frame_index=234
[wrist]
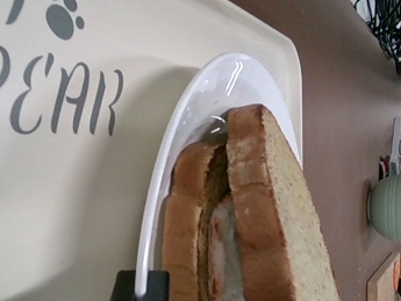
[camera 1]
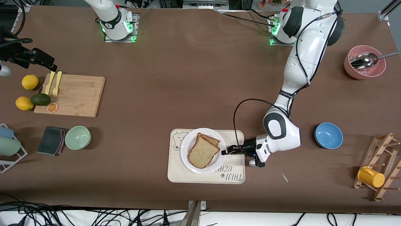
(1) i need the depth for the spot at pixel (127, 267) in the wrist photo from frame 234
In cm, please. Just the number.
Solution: 20.6
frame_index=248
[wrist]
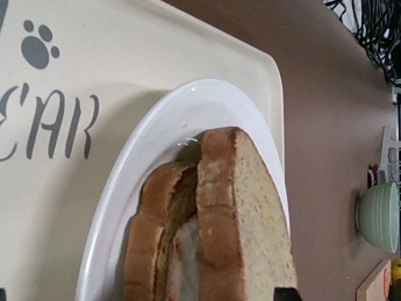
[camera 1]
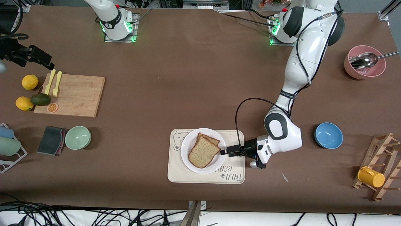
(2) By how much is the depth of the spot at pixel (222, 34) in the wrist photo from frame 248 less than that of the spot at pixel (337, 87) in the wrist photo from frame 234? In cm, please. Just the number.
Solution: 28.2
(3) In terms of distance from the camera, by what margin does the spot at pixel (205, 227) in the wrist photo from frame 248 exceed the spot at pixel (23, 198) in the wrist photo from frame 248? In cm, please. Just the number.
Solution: 3.0
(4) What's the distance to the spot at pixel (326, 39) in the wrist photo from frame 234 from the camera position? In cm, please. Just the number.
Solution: 53.4
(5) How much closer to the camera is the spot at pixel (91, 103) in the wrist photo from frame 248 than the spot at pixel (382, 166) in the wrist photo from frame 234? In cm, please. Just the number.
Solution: 69.8
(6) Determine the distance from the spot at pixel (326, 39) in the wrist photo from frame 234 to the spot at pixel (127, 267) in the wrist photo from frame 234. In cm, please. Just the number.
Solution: 41.7
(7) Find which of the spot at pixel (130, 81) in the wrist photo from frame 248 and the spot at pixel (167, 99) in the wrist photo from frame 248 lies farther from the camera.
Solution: spot at pixel (130, 81) in the wrist photo from frame 248
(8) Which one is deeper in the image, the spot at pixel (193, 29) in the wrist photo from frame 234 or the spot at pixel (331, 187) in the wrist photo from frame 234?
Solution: spot at pixel (331, 187) in the wrist photo from frame 234
